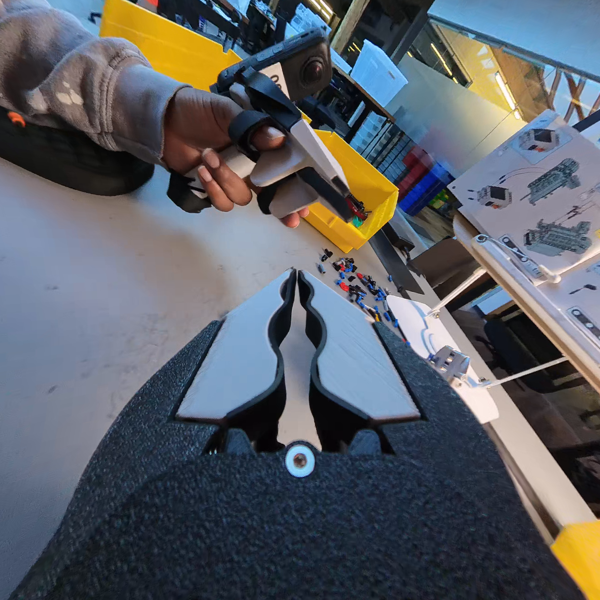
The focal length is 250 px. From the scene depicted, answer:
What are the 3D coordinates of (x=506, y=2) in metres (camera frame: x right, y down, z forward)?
(2.895, -4.160, 3.526)

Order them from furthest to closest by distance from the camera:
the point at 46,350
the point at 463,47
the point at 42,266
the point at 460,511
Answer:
the point at 463,47 → the point at 42,266 → the point at 46,350 → the point at 460,511

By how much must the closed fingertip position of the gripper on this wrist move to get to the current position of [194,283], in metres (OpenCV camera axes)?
(-0.101, -0.002, 0.087)

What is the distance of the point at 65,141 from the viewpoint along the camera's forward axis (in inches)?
9.18

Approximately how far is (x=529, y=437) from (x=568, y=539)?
174mm

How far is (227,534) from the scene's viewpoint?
4.2 centimetres

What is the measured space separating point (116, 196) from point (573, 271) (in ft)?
1.66

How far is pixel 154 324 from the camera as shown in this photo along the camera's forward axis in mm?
195

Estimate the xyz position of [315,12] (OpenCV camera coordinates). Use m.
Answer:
(0.297, -5.416, 4.745)

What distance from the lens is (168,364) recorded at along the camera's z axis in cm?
7.8

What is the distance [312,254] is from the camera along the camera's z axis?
40.0 centimetres

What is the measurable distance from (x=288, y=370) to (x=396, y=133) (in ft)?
20.10

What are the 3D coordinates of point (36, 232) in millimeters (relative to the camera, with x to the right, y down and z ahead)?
(-196, -50, 188)

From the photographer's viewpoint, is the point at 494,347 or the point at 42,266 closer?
the point at 42,266

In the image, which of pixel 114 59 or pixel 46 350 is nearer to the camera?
pixel 46 350

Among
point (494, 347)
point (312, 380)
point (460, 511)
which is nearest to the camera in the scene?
point (460, 511)

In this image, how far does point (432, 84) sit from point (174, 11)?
4367 millimetres

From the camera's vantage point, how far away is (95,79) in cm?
20.2

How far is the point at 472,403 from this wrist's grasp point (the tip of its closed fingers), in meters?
0.39

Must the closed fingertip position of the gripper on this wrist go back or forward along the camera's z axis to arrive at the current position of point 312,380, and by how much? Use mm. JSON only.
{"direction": "back", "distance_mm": 79}

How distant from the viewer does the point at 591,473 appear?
1.24 m

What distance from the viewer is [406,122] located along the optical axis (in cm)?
466.3

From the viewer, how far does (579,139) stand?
28.8 centimetres

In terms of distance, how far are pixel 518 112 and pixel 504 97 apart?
0.31 meters

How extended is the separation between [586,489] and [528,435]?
55.62 inches

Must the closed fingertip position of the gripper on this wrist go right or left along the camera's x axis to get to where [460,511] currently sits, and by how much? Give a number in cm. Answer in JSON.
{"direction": "right", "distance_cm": 2.9}

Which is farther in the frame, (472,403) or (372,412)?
(472,403)
